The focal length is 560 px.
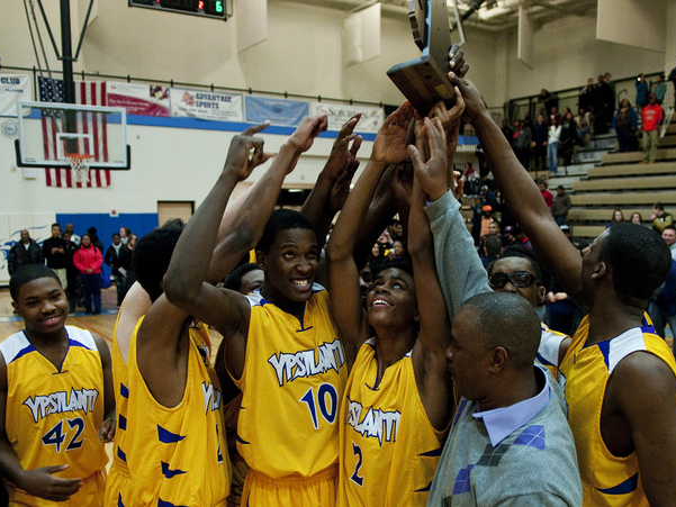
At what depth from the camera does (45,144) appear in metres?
8.71

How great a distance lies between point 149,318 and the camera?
6.28ft

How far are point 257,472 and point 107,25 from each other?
16.4m

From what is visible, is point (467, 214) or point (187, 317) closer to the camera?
point (187, 317)

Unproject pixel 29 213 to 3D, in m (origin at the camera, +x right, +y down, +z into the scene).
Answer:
(-7.80, -1.02, 14.17)

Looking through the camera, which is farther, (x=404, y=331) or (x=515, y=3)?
(x=515, y=3)

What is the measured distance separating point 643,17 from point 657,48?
38.4 inches

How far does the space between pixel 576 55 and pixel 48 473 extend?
21.4 m

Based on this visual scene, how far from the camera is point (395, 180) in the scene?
2.27 m

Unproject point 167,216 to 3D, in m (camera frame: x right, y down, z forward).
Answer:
(-4.82, -1.05, 15.80)

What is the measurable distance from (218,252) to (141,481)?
0.86m

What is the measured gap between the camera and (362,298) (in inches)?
96.1

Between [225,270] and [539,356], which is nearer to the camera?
[225,270]

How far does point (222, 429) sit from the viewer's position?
6.88 ft

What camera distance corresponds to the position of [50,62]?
14665 mm

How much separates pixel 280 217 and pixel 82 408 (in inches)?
49.0

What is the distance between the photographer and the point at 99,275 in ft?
36.3

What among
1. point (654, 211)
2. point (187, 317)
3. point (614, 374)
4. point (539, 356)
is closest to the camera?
point (614, 374)

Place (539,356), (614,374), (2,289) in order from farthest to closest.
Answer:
(2,289)
(539,356)
(614,374)

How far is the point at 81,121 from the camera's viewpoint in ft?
29.4

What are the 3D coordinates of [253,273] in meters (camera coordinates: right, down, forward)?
(-0.43, 0.10, 2.85)

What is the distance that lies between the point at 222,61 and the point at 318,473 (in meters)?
16.9

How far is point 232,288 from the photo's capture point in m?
2.95
